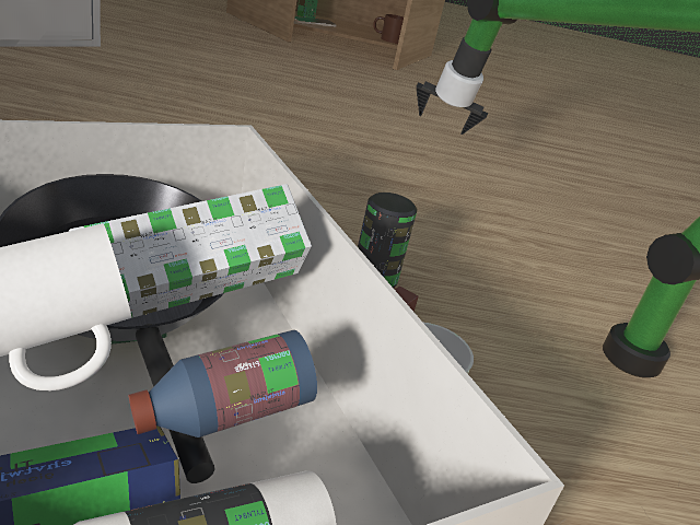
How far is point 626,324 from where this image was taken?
0.83 metres

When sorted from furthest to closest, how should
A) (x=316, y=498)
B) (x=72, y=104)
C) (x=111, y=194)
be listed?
(x=72, y=104) > (x=111, y=194) > (x=316, y=498)

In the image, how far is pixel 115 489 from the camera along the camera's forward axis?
425 millimetres

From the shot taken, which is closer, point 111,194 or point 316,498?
point 316,498

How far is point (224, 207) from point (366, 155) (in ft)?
2.45

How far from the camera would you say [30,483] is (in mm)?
411

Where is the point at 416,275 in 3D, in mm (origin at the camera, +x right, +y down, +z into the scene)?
(97, 18, 912)

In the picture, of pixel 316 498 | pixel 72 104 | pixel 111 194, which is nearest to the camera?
pixel 316 498

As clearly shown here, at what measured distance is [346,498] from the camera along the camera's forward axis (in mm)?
552

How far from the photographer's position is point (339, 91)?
5.419 ft

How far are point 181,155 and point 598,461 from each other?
0.60 meters

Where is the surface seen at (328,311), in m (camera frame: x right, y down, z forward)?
(-0.022, 0.050, 0.651)

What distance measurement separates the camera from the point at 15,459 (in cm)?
44.2

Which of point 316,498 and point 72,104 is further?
point 72,104

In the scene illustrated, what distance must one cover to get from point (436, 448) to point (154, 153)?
0.51 m

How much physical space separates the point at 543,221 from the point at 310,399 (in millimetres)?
798

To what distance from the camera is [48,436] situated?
1.806 feet

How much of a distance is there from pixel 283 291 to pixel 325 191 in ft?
1.24

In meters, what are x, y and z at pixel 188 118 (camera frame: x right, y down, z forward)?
(-0.326, -0.291, 1.274)

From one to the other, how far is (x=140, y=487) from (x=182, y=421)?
0.05 meters

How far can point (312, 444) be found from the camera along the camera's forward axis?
598 mm

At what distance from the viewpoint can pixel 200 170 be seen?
0.82 m
